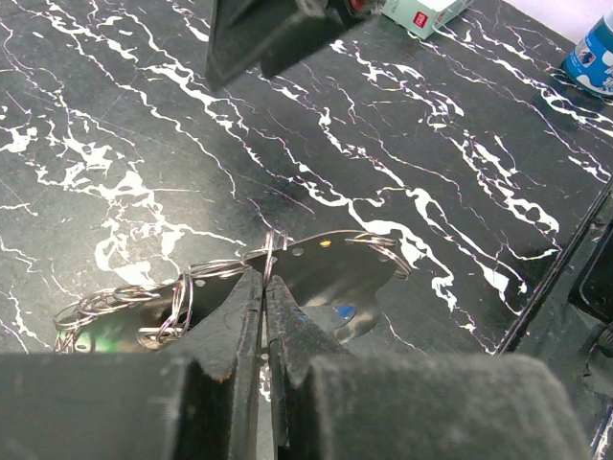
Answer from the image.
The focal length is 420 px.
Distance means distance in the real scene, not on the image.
So how far is point (167, 252) from point (554, 103)? -> 39.5 cm
Find the real distance, not the image one, between point (392, 78) and point (146, 96). -> 22.0 cm
Find the depth of point (167, 252). -> 24.9 cm
Which of these two is further from the camera: point (392, 78), point (282, 41)? -> Point (392, 78)
Measure the straight-line distance from point (346, 154) to point (412, 73). -> 13.5 cm
how far away is point (412, 73) from the camera in this shot -> 40.0 cm
Give me the depth of point (554, 103). -> 42.4 cm
